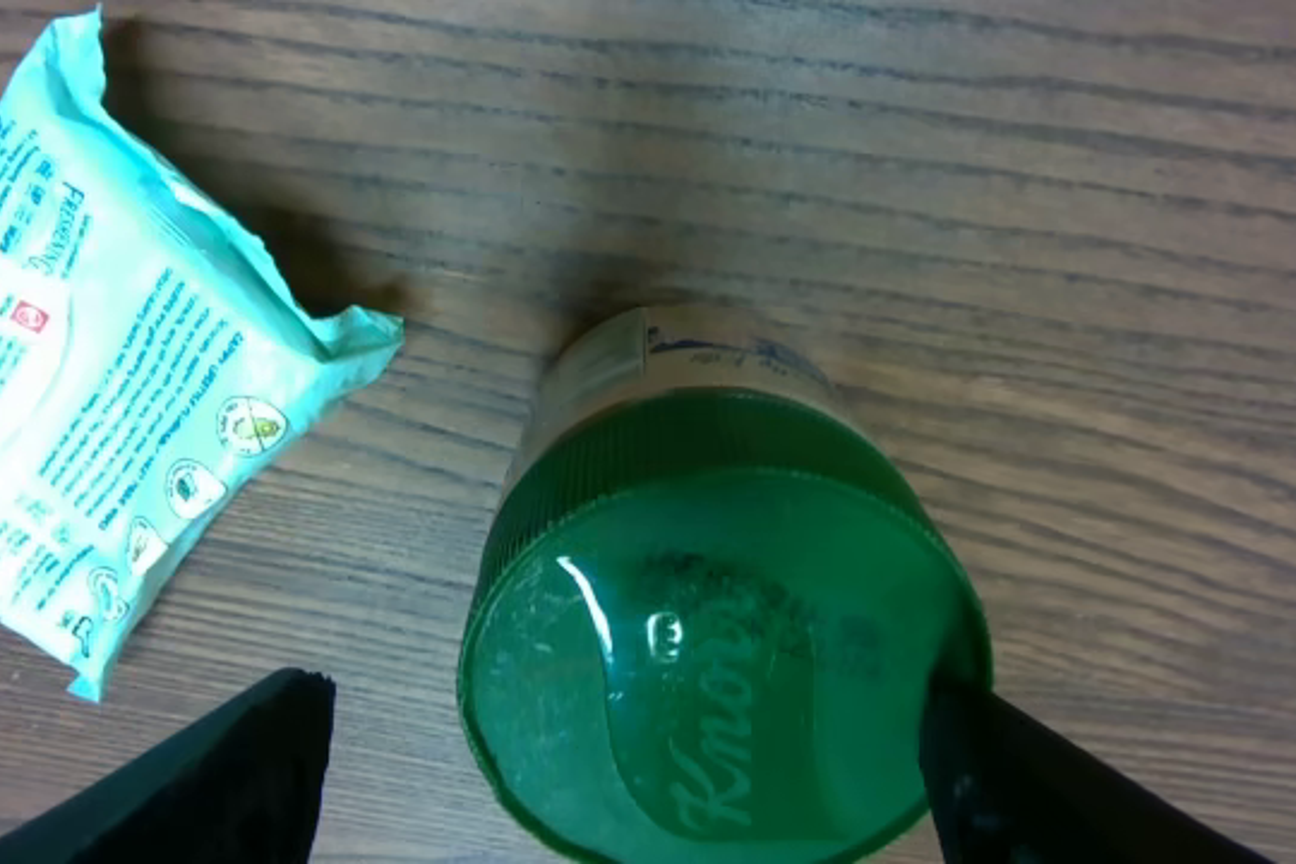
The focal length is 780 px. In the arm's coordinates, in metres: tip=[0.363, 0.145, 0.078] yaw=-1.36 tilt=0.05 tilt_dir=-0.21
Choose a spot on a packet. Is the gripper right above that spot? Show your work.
Packet: pixel (104, 363)
Going straight down, the gripper lands at: (627, 710)
Error right in the image ≈ -0.096 m
Error up in the image ≈ 0.027 m
Image right, in the arm's axes = (cos(yaw), sin(yaw)) = (cos(-1.36), sin(-1.36)) = (0.209, -0.978)
Image up, in the arm's axes = (-sin(yaw), cos(yaw)) = (0.978, 0.209)
Move = error right × image right + error up × image up = -0.096 × (0.209, -0.978) + 0.027 × (0.978, 0.209) = (0.006, 0.100) m
Target = tip + move = (0.363, 0.145) + (0.006, 0.100) = (0.369, 0.245) m
Distance to move = √(0.006² + 0.100²) = 0.100 m
Lined up (within 0.02 m)? 0.100 ≥ 0.02, so no
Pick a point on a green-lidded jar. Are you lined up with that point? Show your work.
Green-lidded jar: pixel (723, 610)
Going straight down, the gripper lands at: (627, 710)
Error right in the image ≈ 0.011 m
Error up in the image ≈ 0.014 m
Image right, in the arm's axes = (cos(yaw), sin(yaw)) = (cos(-1.36), sin(-1.36)) = (0.209, -0.978)
Image up, in the arm's axes = (-sin(yaw), cos(yaw)) = (0.978, 0.209)
Move = error right × image right + error up × image up = 0.011 × (0.209, -0.978) + 0.014 × (0.978, 0.209) = (0.016, -0.008) m
Target = tip + move = (0.363, 0.145) + (0.016, -0.008) = (0.379, 0.137) m
Distance to move = √(0.016² + (-0.008)²) = 0.018 m
Lined up (within 0.02 m)? 0.018 < 0.02, so yes
